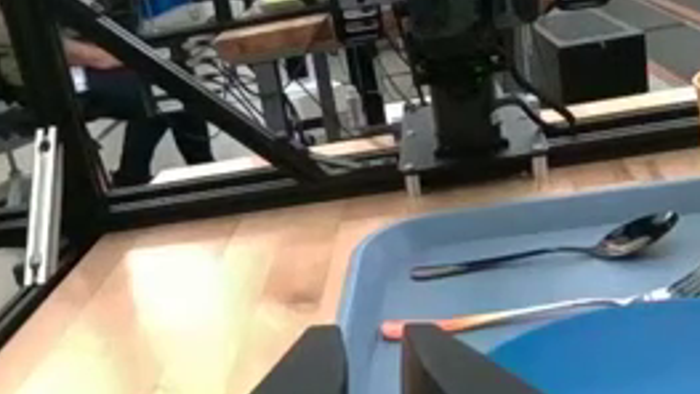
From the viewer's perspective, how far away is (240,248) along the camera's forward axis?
27.68 inches

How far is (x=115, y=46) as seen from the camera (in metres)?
0.755

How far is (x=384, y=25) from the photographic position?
621mm

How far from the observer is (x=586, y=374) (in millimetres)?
424

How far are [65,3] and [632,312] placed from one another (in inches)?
21.60

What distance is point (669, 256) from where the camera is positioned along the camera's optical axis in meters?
0.545

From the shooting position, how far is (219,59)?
206.8 centimetres

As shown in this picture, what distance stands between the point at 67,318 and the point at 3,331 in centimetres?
4.8

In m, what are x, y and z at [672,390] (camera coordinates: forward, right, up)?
(0.413, 0.152, -0.091)

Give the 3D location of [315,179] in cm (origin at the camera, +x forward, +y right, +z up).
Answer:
(77.2, -3.2, 1.5)

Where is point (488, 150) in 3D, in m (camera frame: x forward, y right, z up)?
(0.753, 0.118, 0.040)

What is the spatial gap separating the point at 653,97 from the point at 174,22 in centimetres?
163.6

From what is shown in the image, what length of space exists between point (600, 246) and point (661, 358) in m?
0.146

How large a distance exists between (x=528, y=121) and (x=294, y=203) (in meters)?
0.223

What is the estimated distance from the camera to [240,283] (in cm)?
63.8

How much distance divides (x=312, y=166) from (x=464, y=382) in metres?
0.689

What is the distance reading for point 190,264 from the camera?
0.692 m

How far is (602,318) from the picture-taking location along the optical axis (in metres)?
0.447
